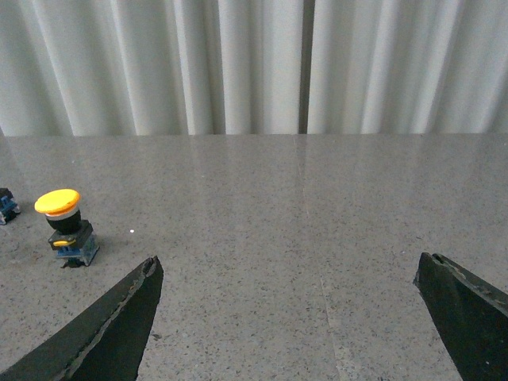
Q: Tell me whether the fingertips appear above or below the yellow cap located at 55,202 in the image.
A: Below.
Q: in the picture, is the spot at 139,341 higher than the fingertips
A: No.
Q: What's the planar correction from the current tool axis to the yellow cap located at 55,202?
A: 19.8 cm left / 8.8 cm down.
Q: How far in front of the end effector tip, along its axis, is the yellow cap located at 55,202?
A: 17.9 cm.
